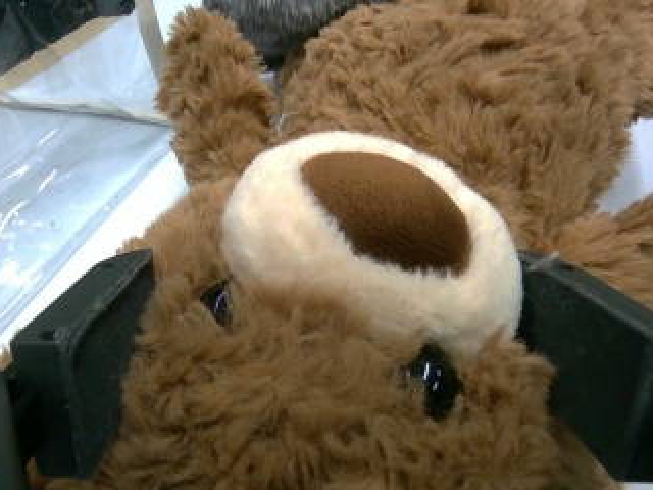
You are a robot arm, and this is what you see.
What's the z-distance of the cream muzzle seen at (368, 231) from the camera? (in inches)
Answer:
3.2 inches
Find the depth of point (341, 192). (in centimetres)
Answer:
8.5 centimetres
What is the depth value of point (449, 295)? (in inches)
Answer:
3.1 inches
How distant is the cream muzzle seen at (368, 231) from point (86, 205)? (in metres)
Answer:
0.239 metres
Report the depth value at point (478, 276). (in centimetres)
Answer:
8.2 centimetres
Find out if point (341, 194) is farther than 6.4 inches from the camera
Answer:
no
